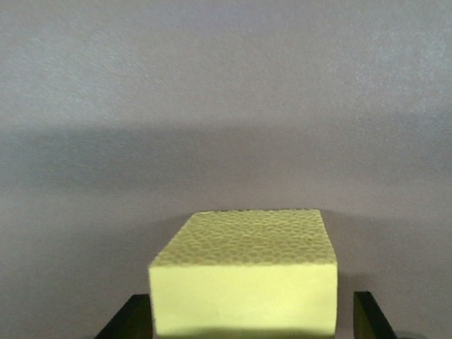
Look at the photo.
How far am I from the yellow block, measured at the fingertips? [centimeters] 6.7 cm
